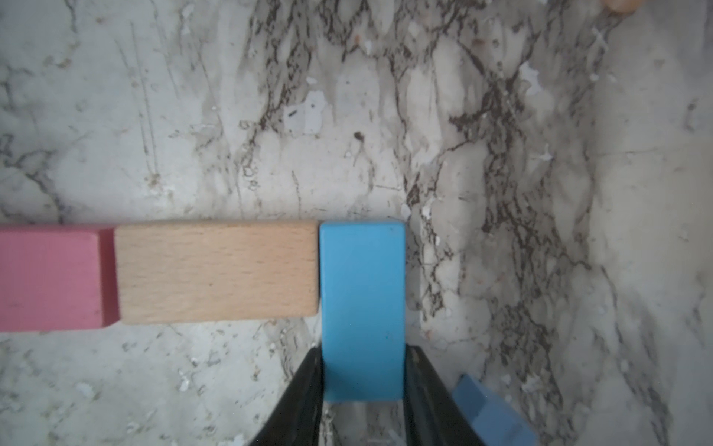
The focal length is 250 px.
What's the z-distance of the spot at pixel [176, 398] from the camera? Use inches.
3.7
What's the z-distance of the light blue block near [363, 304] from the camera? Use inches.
3.3
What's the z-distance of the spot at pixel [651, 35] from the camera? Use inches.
4.1
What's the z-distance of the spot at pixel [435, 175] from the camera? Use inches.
3.9
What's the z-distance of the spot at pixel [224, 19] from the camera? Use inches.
3.4
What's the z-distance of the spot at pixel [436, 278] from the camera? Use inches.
4.0
